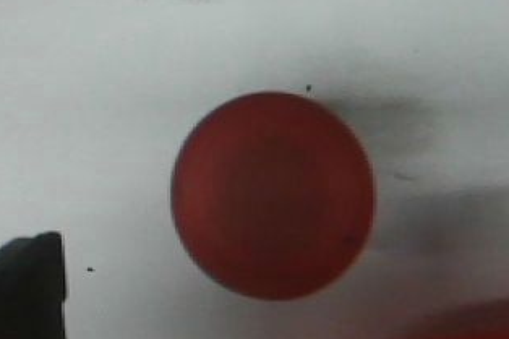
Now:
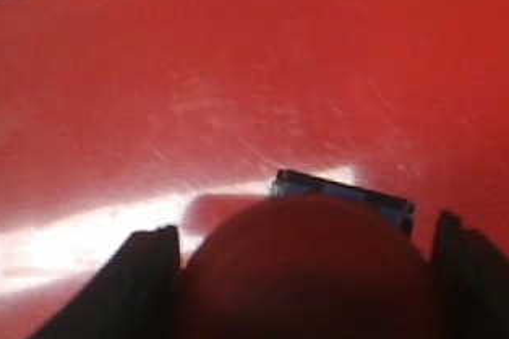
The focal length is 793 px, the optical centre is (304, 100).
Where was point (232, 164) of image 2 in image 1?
out of view
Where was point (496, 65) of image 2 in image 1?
out of view
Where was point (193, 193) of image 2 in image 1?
out of view
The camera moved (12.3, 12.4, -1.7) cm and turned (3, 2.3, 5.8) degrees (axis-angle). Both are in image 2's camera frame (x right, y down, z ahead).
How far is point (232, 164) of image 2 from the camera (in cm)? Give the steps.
Match in image 1: out of view, so can't triangulate
Depth by eye ≈ 22.4 cm
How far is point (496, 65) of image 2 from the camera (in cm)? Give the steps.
Match in image 1: out of view, so can't triangulate
Depth by eye ≈ 23.3 cm
